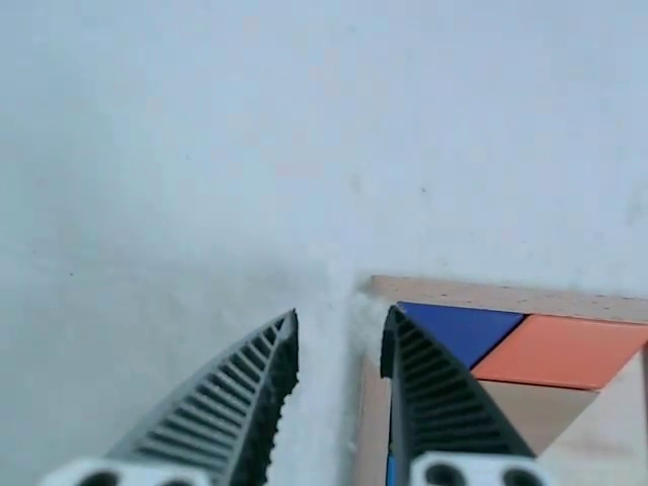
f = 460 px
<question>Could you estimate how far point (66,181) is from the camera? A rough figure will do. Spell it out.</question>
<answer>One hundred seventy-two millimetres</answer>
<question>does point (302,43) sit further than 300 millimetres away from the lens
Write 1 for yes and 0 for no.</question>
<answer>0</answer>
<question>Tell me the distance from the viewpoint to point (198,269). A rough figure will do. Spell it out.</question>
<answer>One hundred sixty-six millimetres</answer>
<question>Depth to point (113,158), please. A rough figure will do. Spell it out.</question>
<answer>One hundred seventy-four millimetres</answer>
